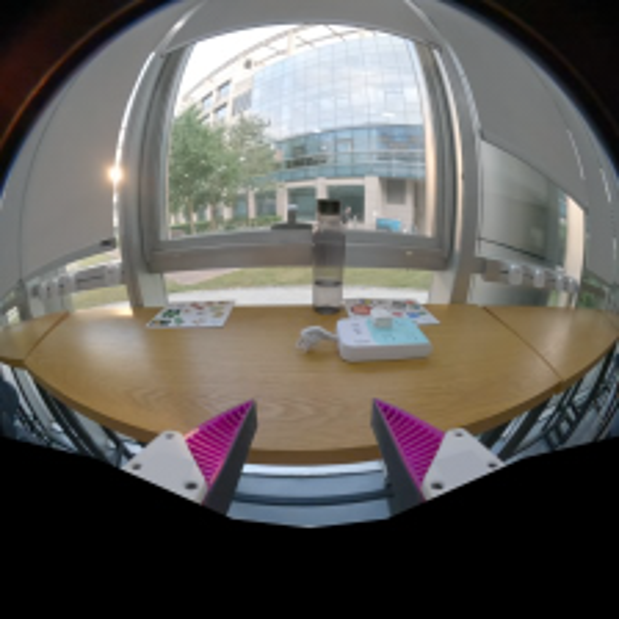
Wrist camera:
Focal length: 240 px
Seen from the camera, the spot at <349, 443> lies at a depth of 0.172 m.
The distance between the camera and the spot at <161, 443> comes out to 0.082 m.
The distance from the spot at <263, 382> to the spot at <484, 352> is 0.304 m.
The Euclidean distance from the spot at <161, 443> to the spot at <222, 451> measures 0.030 m.
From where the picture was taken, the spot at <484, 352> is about 0.278 m away.
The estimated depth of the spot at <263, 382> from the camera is 0.242 m.
